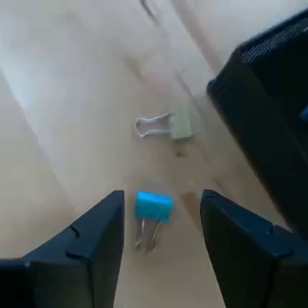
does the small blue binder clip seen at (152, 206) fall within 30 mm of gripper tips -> yep
